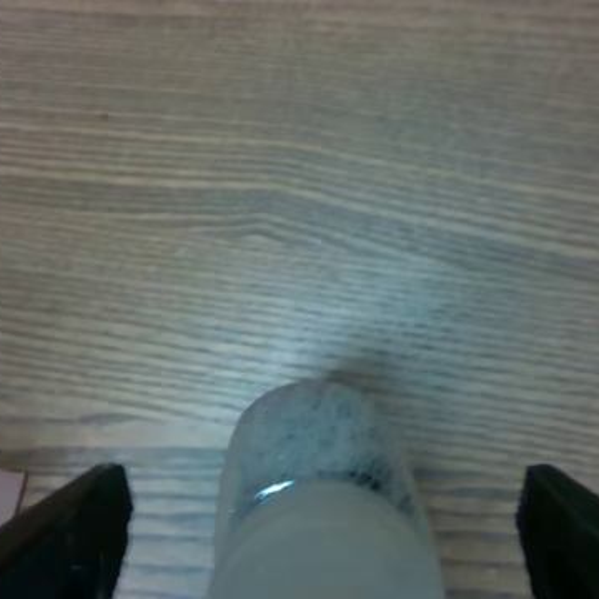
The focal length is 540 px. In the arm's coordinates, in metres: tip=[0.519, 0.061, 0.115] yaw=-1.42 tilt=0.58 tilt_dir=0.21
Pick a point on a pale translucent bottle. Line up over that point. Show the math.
Pale translucent bottle: pixel (315, 450)
Spot straight below the gripper: (320, 472)
Offset right in the image ≈ -0.001 m
Offset up in the image ≈ 0.004 m
Image right, in the arm's axes = (cos(yaw), sin(yaw)) = (cos(-1.42), sin(-1.42)) = (0.150, -0.989)
Image up, in the arm's axes = (-sin(yaw), cos(yaw)) = (0.989, 0.150)
Move = offset right × image right + offset up × image up = -0.001 × (0.150, -0.989) + 0.004 × (0.989, 0.150) = (0.004, 0.002) m
New position = tip + move = (0.519, 0.061) + (0.004, 0.002) = (0.523, 0.063) m
Distance to move = √(0.004² + 0.002²) = 0.004 m
Already lined up (within 0.02 m)? 0.004 < 0.02, so yes
